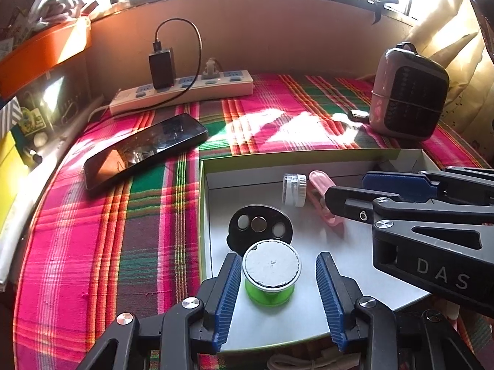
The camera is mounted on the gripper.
If you crop this photo a little at a time from the bottom edge, which of the ribbed cap at (294, 190) or the green spool gets cut off first? the green spool
Under the rule 'ignore the ribbed cap at (294, 190) unless it is the farther of it and the green spool from the lens', is the ribbed cap at (294, 190) ignored? no
Does reaching the ribbed cap at (294, 190) with the camera take a longer move than reaching the green spool? yes
